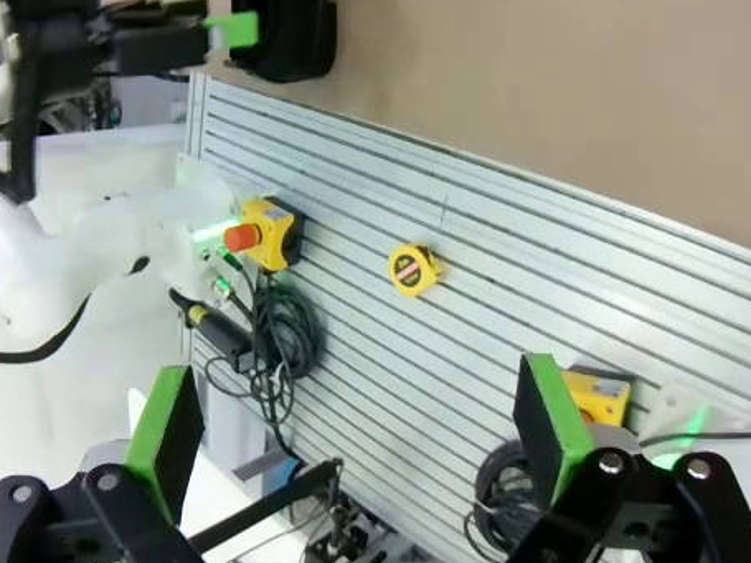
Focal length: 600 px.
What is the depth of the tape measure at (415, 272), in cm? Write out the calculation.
True size ≈ 5.8 cm
Opposite edges: (398, 247), (426, 288)
Size in the image = √((426 − 398)² + (288 − 247)²) = 50 px
Distance from the camera = focal length × true size / size in the image = 600 × 5.8 / 50 = 69.6 cm
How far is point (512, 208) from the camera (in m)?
0.609
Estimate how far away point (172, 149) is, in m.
2.062
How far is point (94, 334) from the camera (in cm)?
198.4
